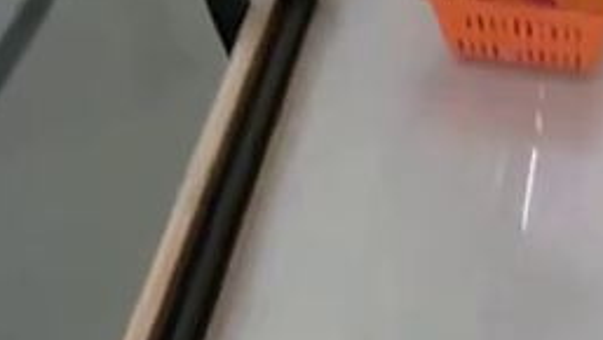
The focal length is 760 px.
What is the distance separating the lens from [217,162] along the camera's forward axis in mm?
447

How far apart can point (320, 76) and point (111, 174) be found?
122.0cm

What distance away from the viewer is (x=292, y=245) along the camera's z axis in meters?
0.417

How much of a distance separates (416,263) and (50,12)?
176.5 centimetres

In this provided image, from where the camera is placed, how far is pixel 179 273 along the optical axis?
1.341 feet

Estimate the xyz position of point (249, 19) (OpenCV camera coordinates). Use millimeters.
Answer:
(-29, -94, 517)

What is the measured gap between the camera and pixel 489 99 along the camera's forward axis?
44.4 cm

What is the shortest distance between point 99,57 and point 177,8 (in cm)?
20.5

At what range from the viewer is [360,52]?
491 mm

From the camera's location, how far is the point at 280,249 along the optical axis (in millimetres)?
417

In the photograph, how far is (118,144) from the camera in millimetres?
1689

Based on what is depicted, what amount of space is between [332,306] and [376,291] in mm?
24

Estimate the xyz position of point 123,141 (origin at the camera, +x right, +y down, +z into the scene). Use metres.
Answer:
(-0.348, -0.050, 1.690)

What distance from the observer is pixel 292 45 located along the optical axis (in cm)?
49.9

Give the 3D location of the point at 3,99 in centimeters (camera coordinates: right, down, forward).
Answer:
(-61.9, -14.1, 185.1)

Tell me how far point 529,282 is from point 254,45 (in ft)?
0.758

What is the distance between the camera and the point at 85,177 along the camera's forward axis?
5.436ft

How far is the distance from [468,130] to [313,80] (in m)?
0.104
